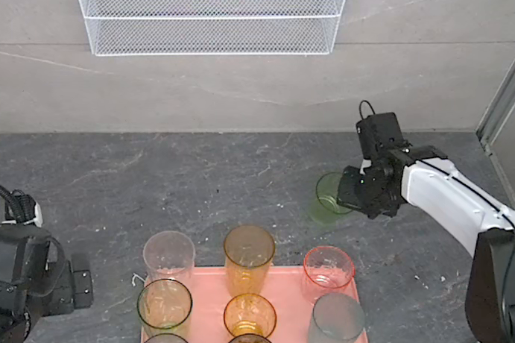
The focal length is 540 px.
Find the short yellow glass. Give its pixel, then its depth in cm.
(246, 312), 91.0 cm
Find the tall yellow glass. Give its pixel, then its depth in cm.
(247, 264), 85.4 cm
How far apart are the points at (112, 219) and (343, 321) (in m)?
0.481
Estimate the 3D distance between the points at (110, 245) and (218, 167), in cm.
29.4
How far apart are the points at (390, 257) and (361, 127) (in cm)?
30.9
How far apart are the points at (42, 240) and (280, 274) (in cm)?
55.7
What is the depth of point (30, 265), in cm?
54.1
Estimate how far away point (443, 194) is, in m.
0.662
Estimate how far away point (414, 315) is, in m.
0.958
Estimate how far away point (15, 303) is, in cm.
52.3
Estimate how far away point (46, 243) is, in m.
0.555
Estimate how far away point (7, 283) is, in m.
0.519
